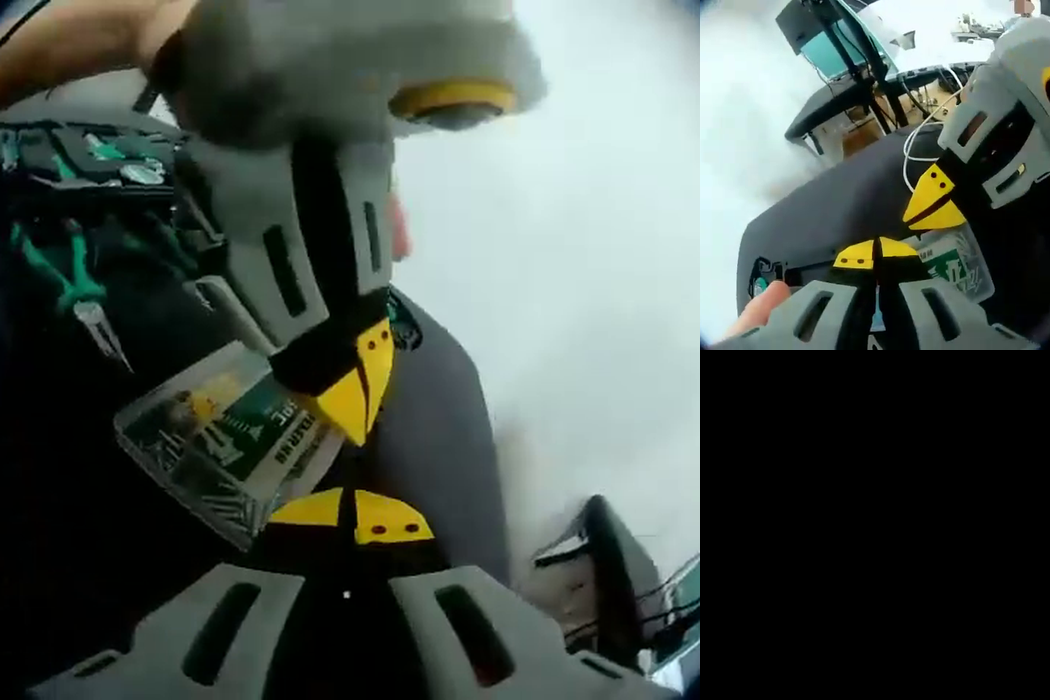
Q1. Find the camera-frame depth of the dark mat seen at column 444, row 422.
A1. Around 294 millimetres

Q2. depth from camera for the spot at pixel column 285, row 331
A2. Around 88 millimetres

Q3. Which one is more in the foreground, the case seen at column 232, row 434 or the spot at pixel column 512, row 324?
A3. The case seen at column 232, row 434

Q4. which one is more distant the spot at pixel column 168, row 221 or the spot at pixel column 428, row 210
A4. The spot at pixel column 428, row 210

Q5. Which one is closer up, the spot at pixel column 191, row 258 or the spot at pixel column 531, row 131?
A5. The spot at pixel column 191, row 258

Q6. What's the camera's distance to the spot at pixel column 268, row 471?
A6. Around 114 millimetres

